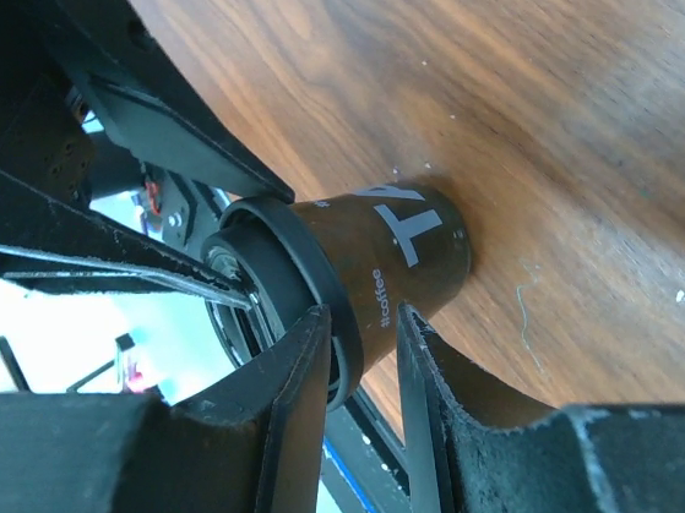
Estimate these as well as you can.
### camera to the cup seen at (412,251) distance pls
About 18.6 centimeters

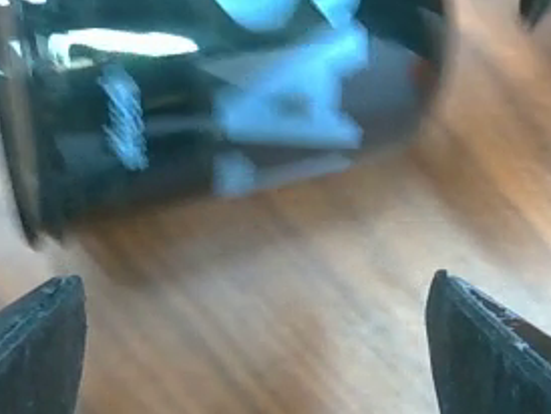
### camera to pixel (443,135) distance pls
About 23.0 centimeters

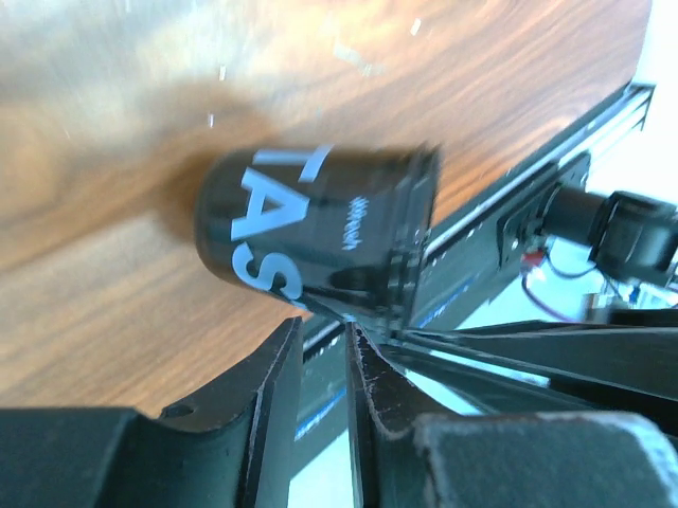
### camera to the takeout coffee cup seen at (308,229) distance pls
About 15.4 centimeters

